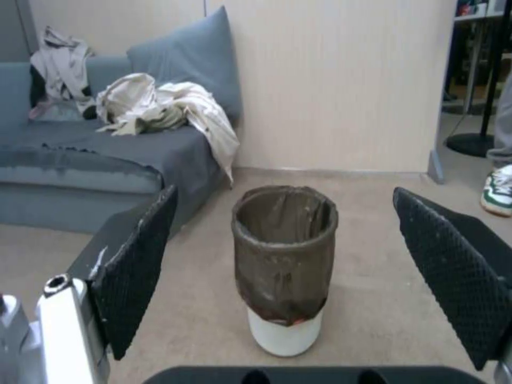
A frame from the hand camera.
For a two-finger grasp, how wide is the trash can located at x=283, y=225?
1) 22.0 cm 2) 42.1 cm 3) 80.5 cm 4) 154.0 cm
1

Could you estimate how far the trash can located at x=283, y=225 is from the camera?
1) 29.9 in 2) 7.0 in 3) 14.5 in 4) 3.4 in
1

